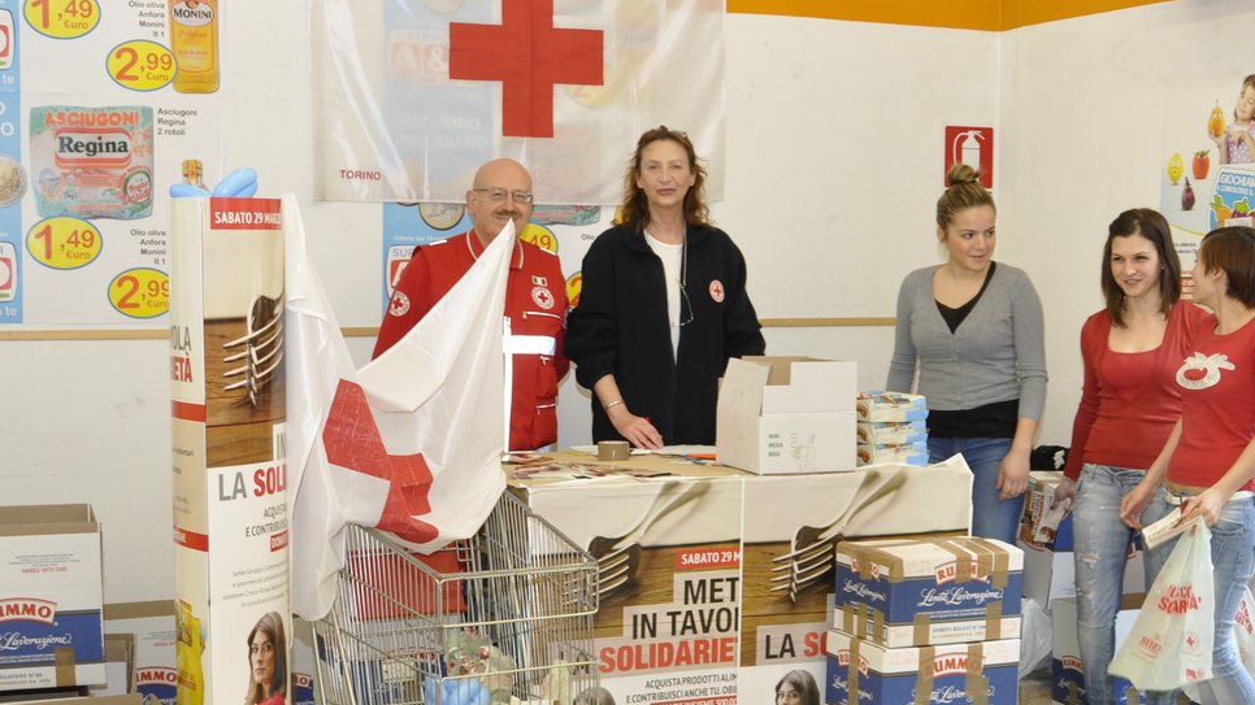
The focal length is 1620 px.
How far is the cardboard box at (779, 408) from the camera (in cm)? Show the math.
Edges: (717, 415), (858, 415)
Real size ≈ 33.4 cm
Apparent size = 858 - 717 = 141 px
Depth = focal length × real size / apparent size = 1620 × 33.4 / 141 = 383.7 cm
